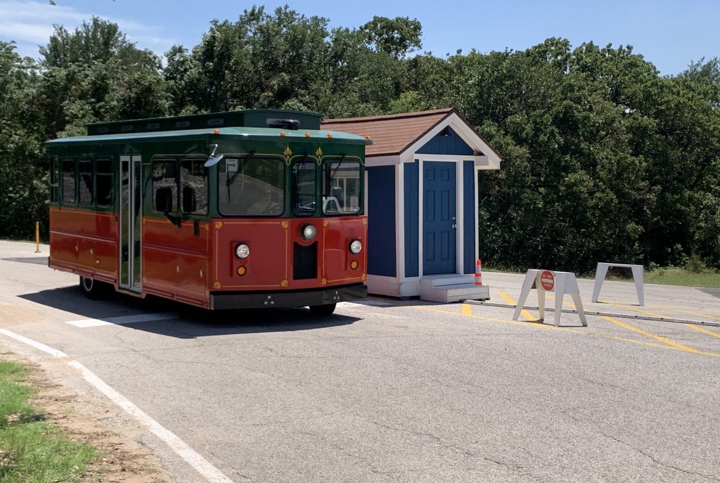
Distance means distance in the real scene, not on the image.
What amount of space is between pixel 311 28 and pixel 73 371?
38.7 metres

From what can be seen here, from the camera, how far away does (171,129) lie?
13.4m

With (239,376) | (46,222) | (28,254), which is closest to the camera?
(239,376)

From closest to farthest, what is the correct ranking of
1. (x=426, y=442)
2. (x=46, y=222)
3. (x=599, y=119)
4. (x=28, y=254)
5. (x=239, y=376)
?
(x=426, y=442)
(x=239, y=376)
(x=28, y=254)
(x=599, y=119)
(x=46, y=222)

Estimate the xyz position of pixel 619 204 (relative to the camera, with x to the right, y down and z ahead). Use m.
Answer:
(9.96, -1.41, 32.84)

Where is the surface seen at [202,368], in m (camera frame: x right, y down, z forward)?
(-1.71, 1.37, 9.27)

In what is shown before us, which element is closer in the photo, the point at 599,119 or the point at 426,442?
the point at 426,442

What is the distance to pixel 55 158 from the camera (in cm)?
1570

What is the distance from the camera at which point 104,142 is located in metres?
13.9

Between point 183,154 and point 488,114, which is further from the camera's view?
point 488,114

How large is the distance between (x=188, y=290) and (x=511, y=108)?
2589 cm

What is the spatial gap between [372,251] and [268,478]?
33.4 feet

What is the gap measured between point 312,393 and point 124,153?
6960 millimetres

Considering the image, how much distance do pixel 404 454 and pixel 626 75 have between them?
34941mm

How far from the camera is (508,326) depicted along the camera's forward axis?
1228cm

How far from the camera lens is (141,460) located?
237 inches

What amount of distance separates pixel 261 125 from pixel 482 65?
85.9ft

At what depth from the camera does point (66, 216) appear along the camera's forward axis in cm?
1541

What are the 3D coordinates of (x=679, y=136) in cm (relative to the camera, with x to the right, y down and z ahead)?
(1370, -451, 3672)

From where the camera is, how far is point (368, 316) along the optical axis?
1314cm

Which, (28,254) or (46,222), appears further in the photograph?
(46,222)

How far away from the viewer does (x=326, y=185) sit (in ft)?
41.1

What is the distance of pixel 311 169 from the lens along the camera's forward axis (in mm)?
12359
